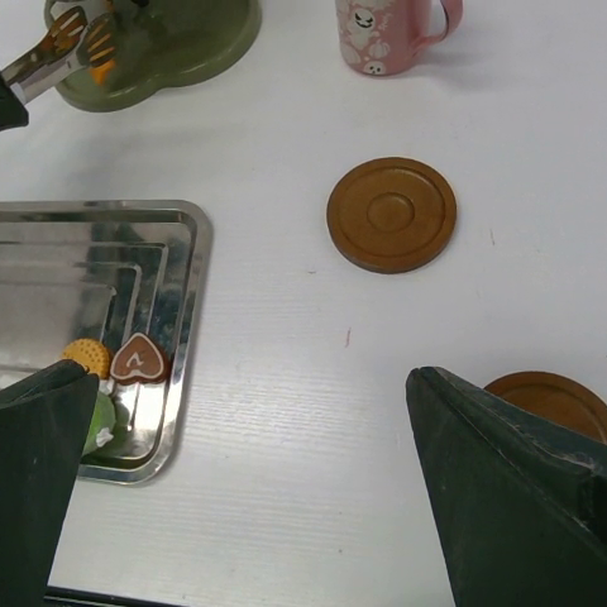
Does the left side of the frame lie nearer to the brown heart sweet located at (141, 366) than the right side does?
yes
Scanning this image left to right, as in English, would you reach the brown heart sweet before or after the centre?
before
